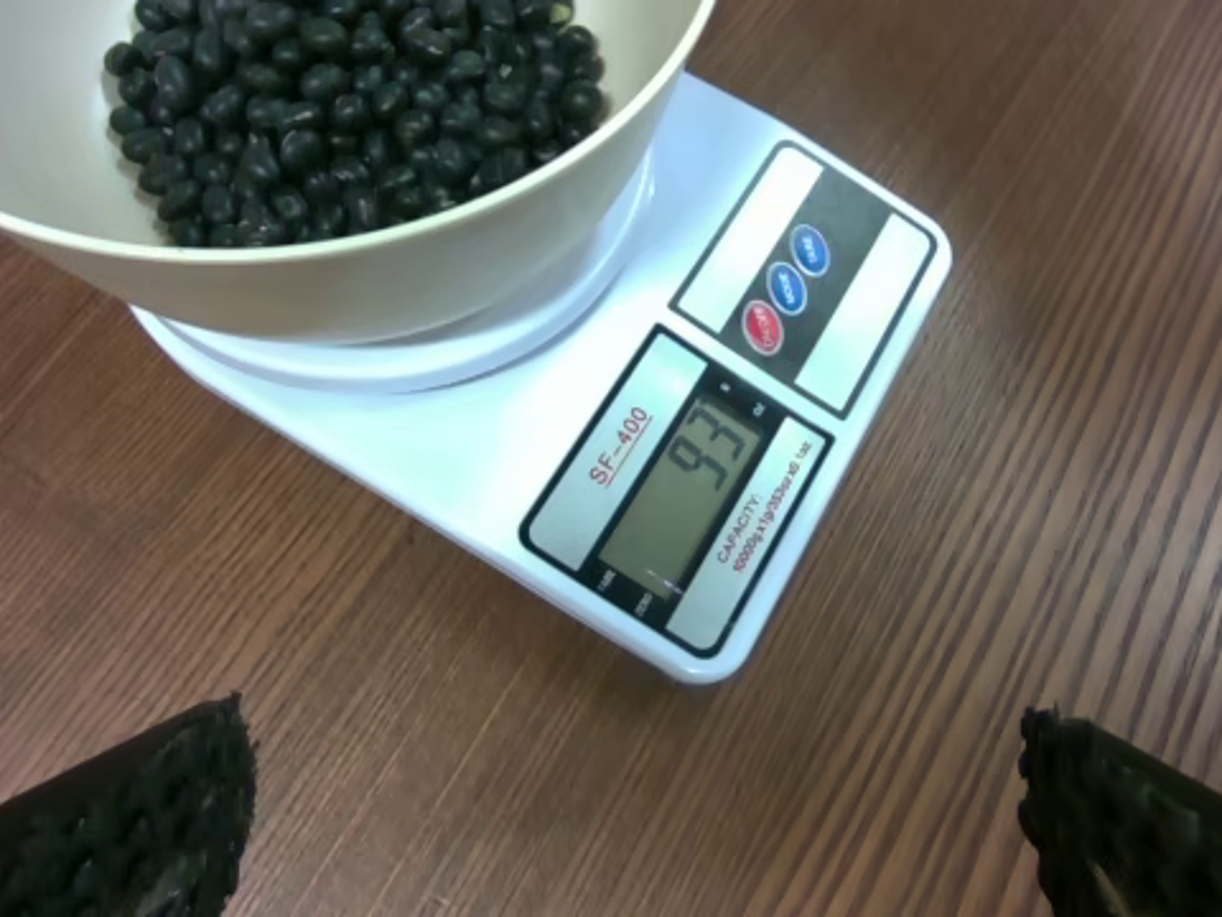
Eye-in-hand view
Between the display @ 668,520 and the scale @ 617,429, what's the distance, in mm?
The display @ 668,520 and the scale @ 617,429 sit about 26 millimetres from each other.
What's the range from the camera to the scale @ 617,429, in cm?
Measured from the camera, the scale @ 617,429 is 21 centimetres away.
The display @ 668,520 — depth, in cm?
The depth of the display @ 668,520 is 20 centimetres.
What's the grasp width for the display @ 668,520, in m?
The display @ 668,520 is roughly 0.02 metres across.
